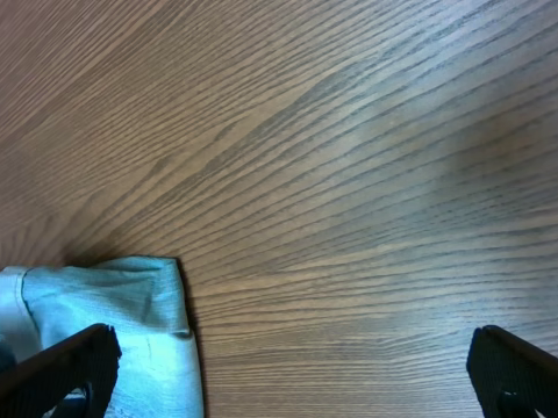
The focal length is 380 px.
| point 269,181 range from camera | 28 cm |
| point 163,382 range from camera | 36 cm |
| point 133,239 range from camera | 37 cm |
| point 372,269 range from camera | 27 cm |
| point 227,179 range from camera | 30 cm |
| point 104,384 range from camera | 9 cm |
